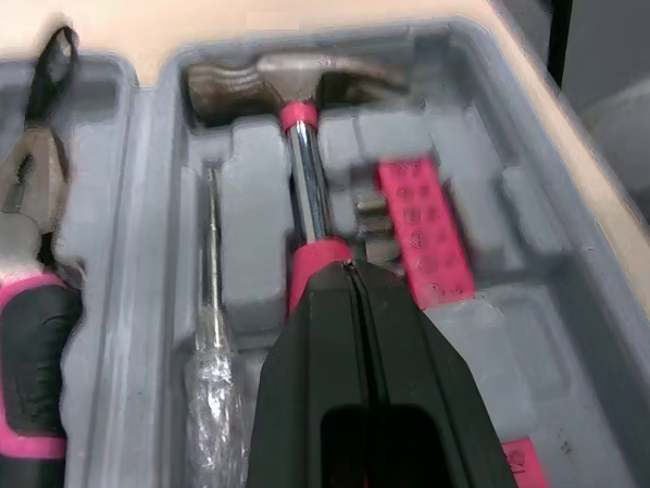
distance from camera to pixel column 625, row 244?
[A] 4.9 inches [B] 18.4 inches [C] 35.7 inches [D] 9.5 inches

[A]

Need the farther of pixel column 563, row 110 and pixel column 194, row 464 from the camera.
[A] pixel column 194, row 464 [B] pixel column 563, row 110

[B]

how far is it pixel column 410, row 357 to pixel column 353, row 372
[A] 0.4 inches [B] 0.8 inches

[A]

